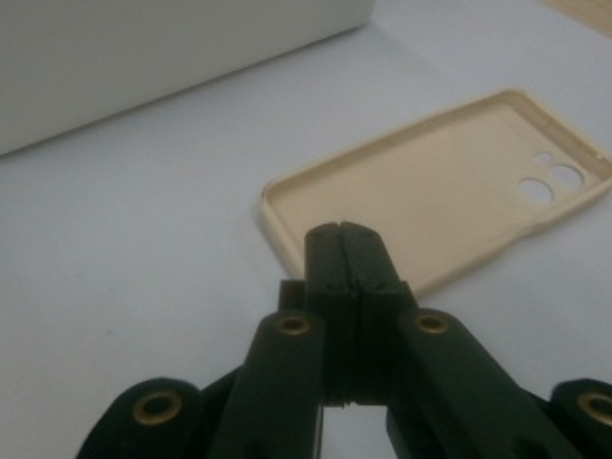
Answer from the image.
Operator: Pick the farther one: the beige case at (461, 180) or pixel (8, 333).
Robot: beige case at (461, 180)
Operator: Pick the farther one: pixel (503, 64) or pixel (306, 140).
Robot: pixel (503, 64)
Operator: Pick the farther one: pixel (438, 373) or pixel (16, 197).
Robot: pixel (16, 197)
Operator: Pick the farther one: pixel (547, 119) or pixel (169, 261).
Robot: pixel (547, 119)
